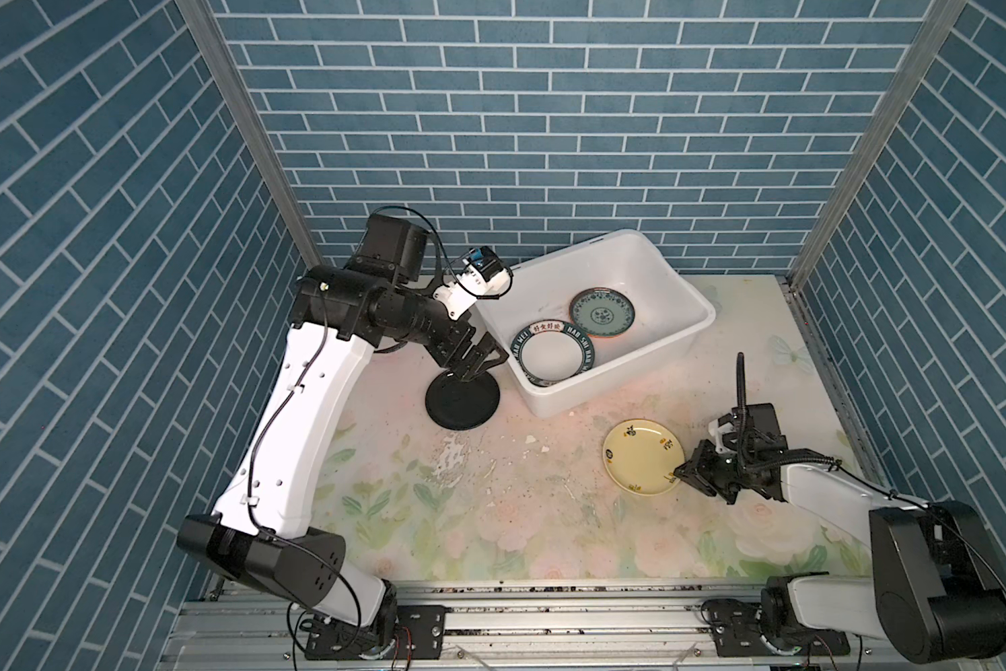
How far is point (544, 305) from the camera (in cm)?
115.8
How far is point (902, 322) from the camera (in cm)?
91.3
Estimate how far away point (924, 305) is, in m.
0.86
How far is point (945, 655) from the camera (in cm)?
41.7
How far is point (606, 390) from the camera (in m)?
1.03
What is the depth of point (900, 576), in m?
0.44
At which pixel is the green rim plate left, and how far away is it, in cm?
(550, 353), 106.8 cm
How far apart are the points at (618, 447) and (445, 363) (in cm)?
47.1
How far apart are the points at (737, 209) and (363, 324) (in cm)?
93.1
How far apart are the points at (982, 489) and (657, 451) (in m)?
0.48
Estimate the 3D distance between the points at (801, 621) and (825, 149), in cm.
86.5
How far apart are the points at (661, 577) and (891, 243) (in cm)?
75.0
